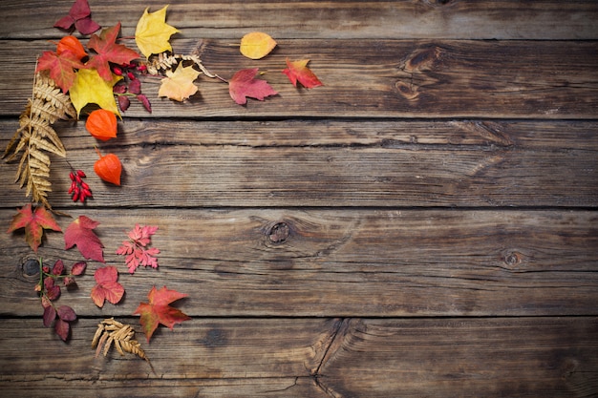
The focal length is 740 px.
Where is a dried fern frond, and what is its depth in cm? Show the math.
Position in the image: (173, 62)
Edges: (148, 61), (215, 75)
Size in the image = √((215 − 148)² + (75 − 61)²) = 68 px
Actual size ≈ 9.8 cm
Depth = focal length × actual size / size in the image = 740 × 9.8 / 68 = 106.6 cm
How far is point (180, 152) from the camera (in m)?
1.064
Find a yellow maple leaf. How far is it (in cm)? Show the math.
Position in the image: (154, 32)
Edges: (148, 56), (158, 10)
Size in the image = √((158 − 148)² + (56 − 10)²) = 47 px
Actual size ≈ 6.7 cm
Depth = focal length × actual size / size in the image = 740 × 6.7 / 47 = 105.5 cm
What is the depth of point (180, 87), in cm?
105.6
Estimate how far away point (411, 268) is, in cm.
106.5
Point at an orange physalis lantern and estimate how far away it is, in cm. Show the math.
Position in the image: (108, 168)
Edges: (96, 148), (119, 185)
Size in the image = √((119 − 96)² + (185 − 148)²) = 44 px
Actual size ≈ 6.2 cm
Depth = focal length × actual size / size in the image = 740 × 6.2 / 44 = 104.3 cm
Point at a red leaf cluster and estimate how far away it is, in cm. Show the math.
Position in the image: (139, 248)
Edges: (133, 273), (143, 225)
Size in the image = √((143 − 133)² + (273 − 225)²) = 49 px
Actual size ≈ 7.0 cm
Depth = focal length × actual size / size in the image = 740 × 7.0 / 49 = 105.7 cm
